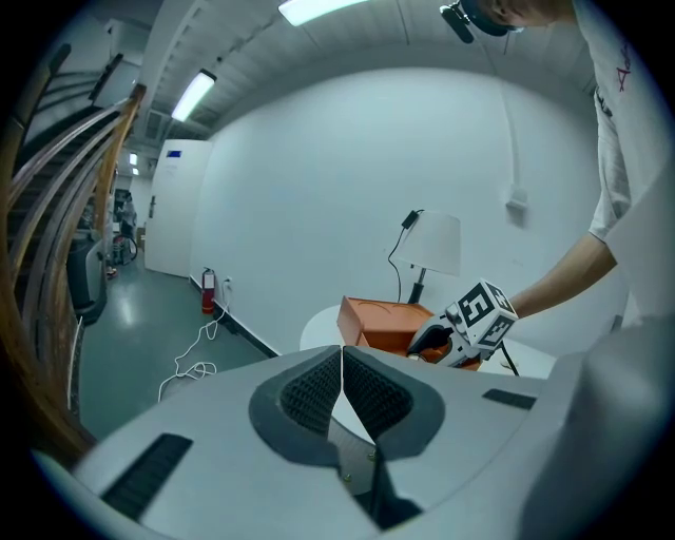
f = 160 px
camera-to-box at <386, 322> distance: 321mm.
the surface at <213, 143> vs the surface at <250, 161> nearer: The surface at <250, 161>.
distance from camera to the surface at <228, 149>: 1319mm.
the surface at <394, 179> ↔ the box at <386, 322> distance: 648mm.
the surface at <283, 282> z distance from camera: 974mm.
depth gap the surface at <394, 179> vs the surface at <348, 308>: 307mm.
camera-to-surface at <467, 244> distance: 551mm.
